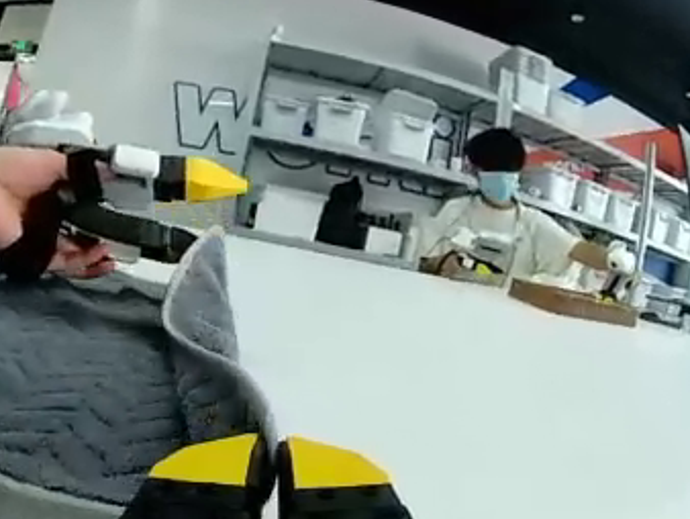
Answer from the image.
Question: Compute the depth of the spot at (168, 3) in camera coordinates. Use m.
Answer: Around 2.535 metres.

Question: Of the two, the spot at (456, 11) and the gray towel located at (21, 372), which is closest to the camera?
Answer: The gray towel located at (21, 372).

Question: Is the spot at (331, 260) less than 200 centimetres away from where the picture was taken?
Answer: Yes.

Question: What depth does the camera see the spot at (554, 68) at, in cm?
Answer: Around 329.8 centimetres.

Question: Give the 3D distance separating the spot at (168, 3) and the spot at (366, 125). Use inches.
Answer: Around 68.2 inches.

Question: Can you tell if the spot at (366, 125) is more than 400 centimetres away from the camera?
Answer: No.

